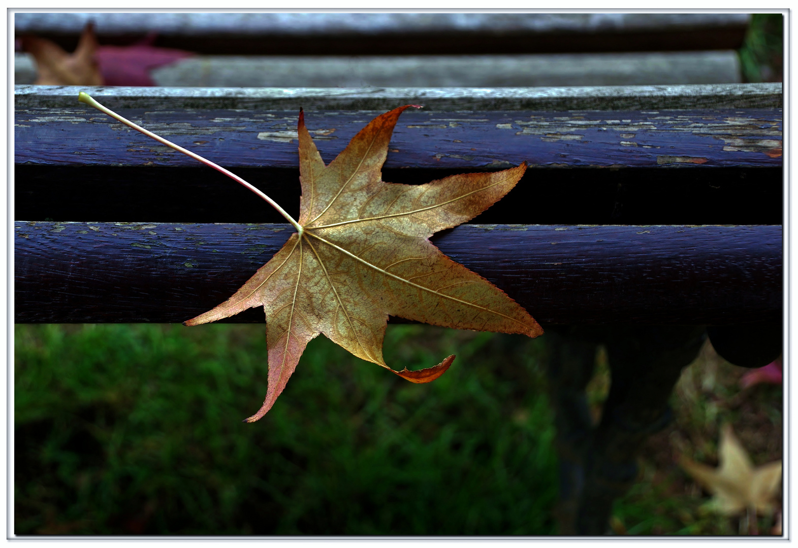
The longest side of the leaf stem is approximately 0.10 metres.
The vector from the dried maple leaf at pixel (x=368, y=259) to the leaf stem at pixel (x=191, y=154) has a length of 0.08 metres.
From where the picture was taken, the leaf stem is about 0.25 metres away.
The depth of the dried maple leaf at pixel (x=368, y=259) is 0.24 metres.
